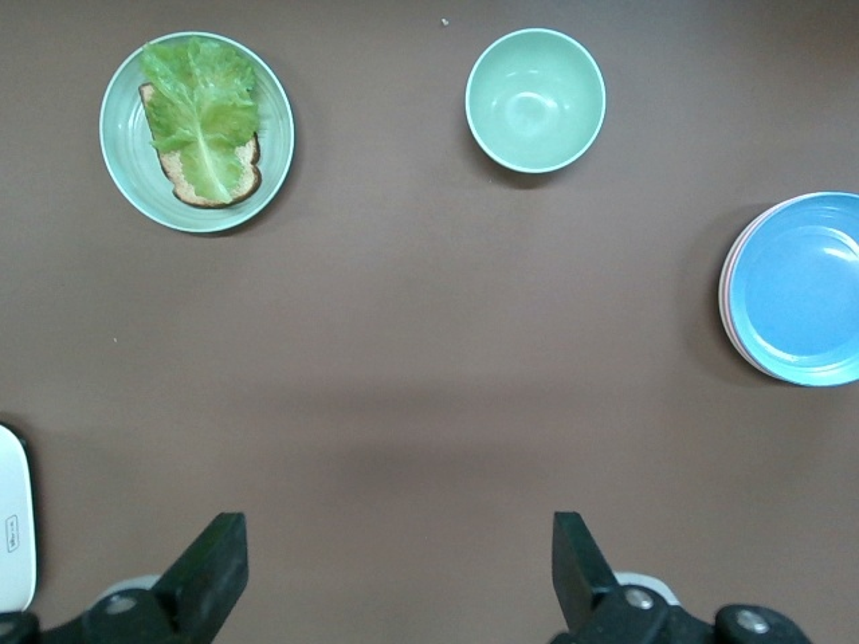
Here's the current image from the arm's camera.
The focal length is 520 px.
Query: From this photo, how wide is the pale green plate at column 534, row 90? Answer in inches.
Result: roughly 5.2 in
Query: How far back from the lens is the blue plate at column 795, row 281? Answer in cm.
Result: roughly 54.9 cm
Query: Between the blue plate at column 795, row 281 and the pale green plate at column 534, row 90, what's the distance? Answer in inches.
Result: roughly 13.4 in
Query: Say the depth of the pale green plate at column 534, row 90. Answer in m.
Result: roughly 0.525 m
